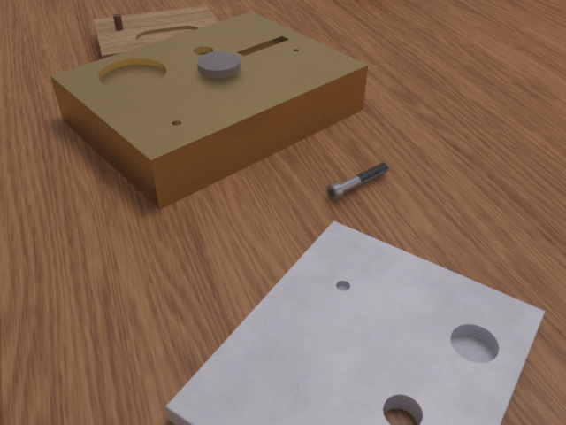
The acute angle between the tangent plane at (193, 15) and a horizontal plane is 0°.
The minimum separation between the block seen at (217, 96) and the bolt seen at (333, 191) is 2.5 inches.
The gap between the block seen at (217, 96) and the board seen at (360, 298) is 3.7 inches.
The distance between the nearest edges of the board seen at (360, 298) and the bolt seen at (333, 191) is 1.2 inches.
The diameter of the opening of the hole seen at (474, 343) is 0.9 inches.
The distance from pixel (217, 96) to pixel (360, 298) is 7.7 inches.
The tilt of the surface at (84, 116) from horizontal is 90°.
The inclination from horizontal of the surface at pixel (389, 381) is 0°.
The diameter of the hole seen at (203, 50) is 0.7 inches.
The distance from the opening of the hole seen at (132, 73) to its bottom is 0.2 inches.
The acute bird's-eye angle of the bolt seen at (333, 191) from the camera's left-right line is 37°.
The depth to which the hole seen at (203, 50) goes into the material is 0.2 inches.
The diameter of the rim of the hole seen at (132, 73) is 2.1 inches.
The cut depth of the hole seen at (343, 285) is 0.2 inches.
